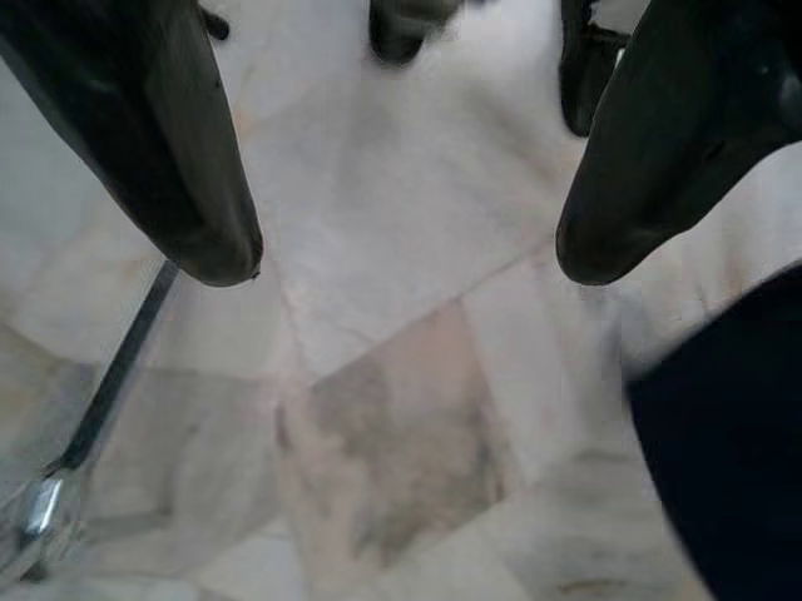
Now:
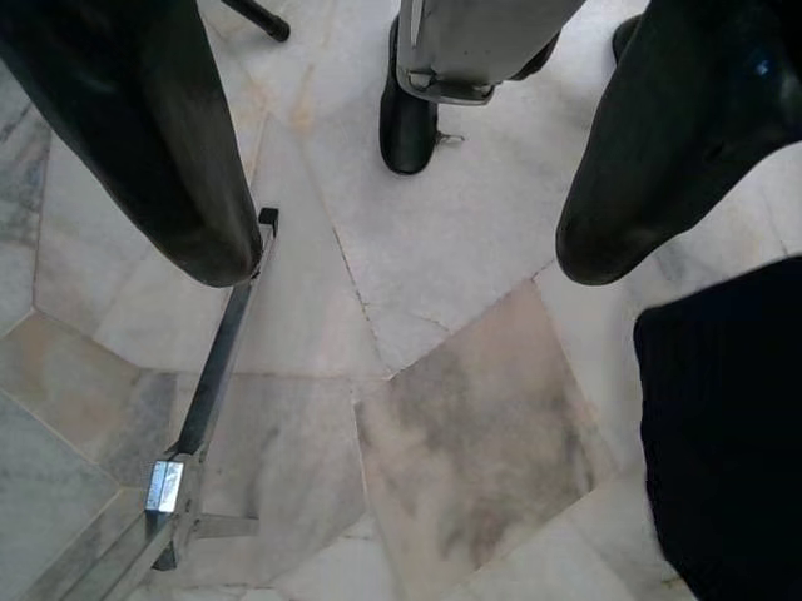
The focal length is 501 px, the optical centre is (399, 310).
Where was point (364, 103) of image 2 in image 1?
[302, 110]
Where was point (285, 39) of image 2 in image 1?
[224, 37]
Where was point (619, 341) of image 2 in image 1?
[538, 363]
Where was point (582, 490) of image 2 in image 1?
[491, 500]
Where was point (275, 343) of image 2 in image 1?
[198, 343]
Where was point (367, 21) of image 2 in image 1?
[311, 27]
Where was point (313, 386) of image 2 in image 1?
[235, 387]
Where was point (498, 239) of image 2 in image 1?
[427, 257]
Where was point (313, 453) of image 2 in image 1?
[231, 452]
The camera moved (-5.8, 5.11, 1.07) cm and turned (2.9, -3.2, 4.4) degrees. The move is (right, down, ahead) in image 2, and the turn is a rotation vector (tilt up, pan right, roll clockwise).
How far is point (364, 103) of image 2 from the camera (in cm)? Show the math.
In image 1: (302, 110)
Lens distortion: small
Corrected for the turn = (302, 110) rotated by (-2.9, 3.2, -4.4) degrees = (319, 147)
Shift in x = 319 - 364 = -45 px
Pixels from centre = 319 - 399 = -80 px
Depth = (focal length * move right - pixels from centre * move ahead) / shift = (501 * (-5.8) - (-80) * 1.07) / (-45) = (-2905.8 - (-85.6)) / (-45) = -2820.2 / (-45) = 62.7 cm
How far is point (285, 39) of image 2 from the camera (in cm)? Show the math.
In image 1: (224, 37)
Lens distortion: small
Corrected for the turn = (224, 37) rotated by (-2.9, 3.2, -4.4) degrees = (240, 86)
Shift in y = 86 - 39 = 47 px
Pixels from centre = 86 - 310 = -224 px
Depth = (focal length * move down - pixels from centre * move ahead) / shift = (501 * 5.11 - (-224) * 1.07) / 47 = (2560.11 - (-239.68)) / 47 = 2799.79 / 47 = 59.6 cm
